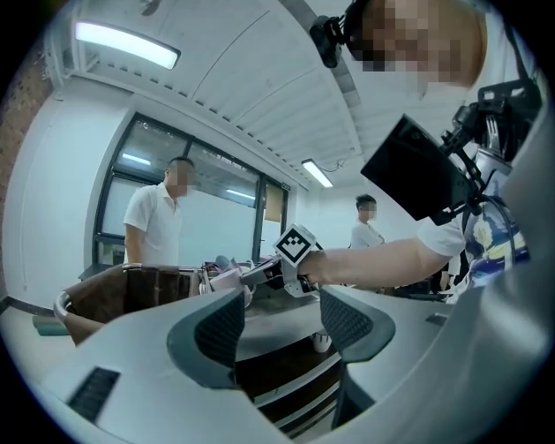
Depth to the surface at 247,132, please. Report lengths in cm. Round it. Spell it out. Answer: two hundred seven centimetres
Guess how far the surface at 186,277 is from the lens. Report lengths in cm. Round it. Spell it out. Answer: forty-seven centimetres
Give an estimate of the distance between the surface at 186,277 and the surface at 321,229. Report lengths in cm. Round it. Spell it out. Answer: three hundred sixty centimetres
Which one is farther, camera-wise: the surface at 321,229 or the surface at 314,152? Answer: the surface at 321,229
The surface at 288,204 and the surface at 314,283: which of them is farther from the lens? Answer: the surface at 288,204
